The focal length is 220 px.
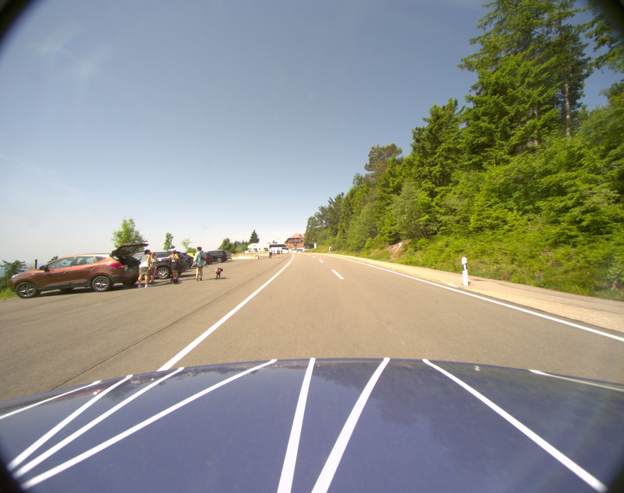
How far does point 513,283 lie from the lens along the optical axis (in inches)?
350

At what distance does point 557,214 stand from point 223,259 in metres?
28.6

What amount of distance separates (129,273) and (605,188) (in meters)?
18.7

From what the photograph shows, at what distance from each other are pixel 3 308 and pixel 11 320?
10.2 ft

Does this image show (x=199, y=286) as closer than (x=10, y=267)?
Yes

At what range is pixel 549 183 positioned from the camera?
9.71 metres

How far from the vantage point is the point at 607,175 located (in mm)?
8131

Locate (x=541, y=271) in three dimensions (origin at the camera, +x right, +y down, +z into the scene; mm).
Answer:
(8772, 872, 8411)

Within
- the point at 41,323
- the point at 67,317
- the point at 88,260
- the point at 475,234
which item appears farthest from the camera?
the point at 475,234

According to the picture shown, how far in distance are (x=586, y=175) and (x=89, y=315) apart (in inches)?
687

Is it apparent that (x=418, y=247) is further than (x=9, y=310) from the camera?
Yes

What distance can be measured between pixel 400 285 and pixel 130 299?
1034cm

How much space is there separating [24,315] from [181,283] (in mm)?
5140

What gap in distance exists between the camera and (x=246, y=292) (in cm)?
841

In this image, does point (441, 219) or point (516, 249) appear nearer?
point (516, 249)

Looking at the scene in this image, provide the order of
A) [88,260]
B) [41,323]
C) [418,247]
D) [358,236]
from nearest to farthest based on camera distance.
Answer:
1. [41,323]
2. [88,260]
3. [418,247]
4. [358,236]

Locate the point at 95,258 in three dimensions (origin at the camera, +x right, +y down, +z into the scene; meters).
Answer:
(-9.23, 0.41, 9.30)

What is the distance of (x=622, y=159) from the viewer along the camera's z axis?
8.18 m

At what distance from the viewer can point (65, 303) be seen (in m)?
7.89

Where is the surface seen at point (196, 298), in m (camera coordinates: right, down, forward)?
(-4.08, 1.73, 7.64)

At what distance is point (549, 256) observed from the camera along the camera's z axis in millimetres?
8693

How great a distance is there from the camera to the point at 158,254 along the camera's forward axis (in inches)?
498

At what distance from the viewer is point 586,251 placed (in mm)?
7906
